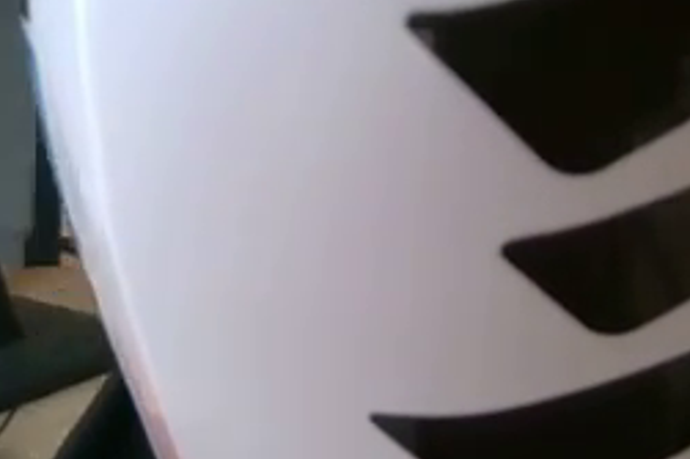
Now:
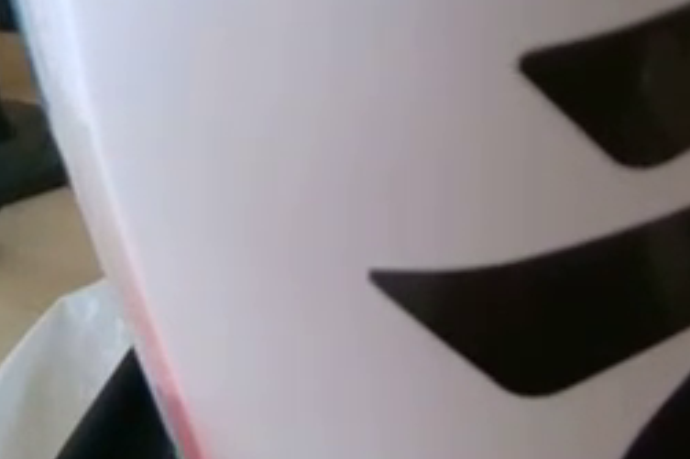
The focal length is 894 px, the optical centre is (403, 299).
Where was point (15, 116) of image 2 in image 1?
[24, 314]
